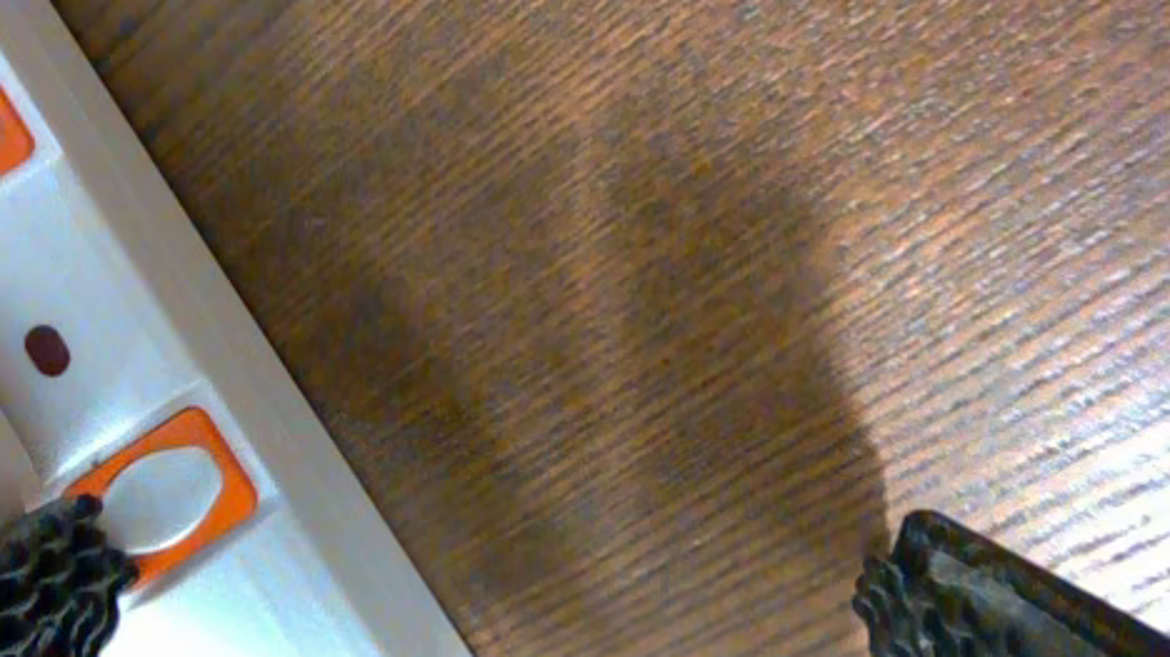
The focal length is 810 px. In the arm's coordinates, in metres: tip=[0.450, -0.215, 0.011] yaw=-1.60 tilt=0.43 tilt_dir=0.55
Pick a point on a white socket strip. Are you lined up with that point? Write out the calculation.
White socket strip: at (296, 613)
Going straight down, the gripper lands at: (534, 489)
Error right in the picture ≈ -0.025 m
Error up in the picture ≈ -0.011 m
Picture right, in the arm's axes = (cos(yaw), sin(yaw)) = (cos(-1.60), sin(-1.60)) = (-0.029, -1.000)
Picture up, in the arm's axes = (-sin(yaw), cos(yaw)) = (1.000, -0.029)
Move = error right × picture right + error up × picture up = -0.025 × (-0.029, -1.000) + (-0.011) × (1.000, -0.029) = (-0.010, 0.025) m
Goal = tip + move = (0.450, -0.215) + (-0.010, 0.025) = (0.440, -0.190) m
Distance to move = √((-0.010)² + 0.025²) = 0.027 m
Lined up (within 0.02 m)? 0.027 ≥ 0.02, so no
